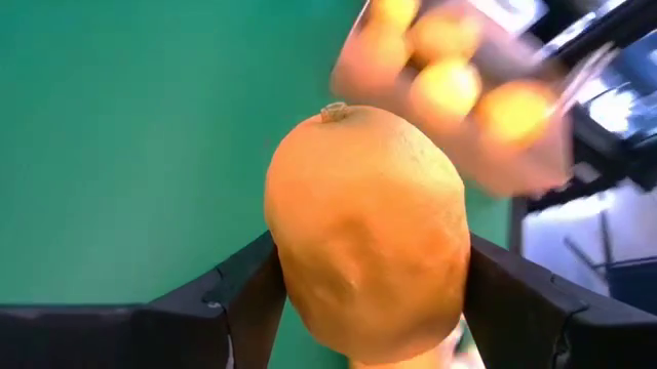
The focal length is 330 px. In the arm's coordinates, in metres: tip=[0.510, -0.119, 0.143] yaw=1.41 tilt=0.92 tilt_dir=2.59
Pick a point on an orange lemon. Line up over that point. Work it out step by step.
Orange lemon: at (365, 231)
Spot straight below the gripper: (362, 246)
Gap right in the image: about -0.019 m
Gap up in the image: about -0.008 m (measured in the arm's xy plane; from this camera angle, the point appears above the landing spot)
Image right, in the arm's axes = (cos(yaw), sin(yaw)) = (cos(1.41), sin(1.41)) = (0.160, 0.987)
Image up, in the arm's axes = (-sin(yaw), cos(yaw)) = (-0.987, 0.160)
Move = gap right * image right + gap up * image up = -0.019 * (0.160, 0.987) + (-0.008) * (-0.987, 0.160) = (0.005, -0.020) m
Target = tip + move = (0.510, -0.119) + (0.005, -0.020) = (0.515, -0.139) m
Distance to move = sqrt(0.005^2 + (-0.020)^2) = 0.021 m
Lined up to begin with (within 0.02 m)? 0.021 >= 0.02, so no
